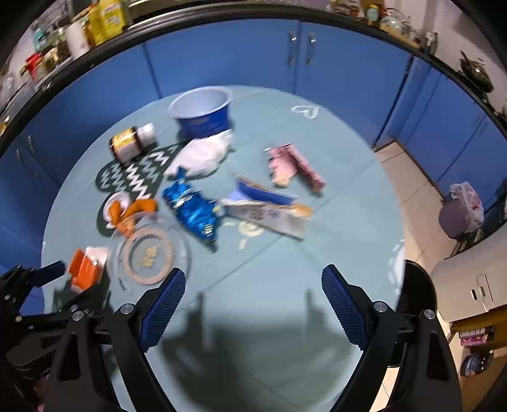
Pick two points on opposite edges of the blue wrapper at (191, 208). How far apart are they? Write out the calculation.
Actual size ≈ 3.2 cm
Edges: (179, 221), (203, 197)
Size in pixels = sqrt((203 - 179)^2 + (221 - 197)^2) = 34 px
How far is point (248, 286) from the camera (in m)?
0.162
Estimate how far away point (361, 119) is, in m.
0.755
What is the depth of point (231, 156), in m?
0.235
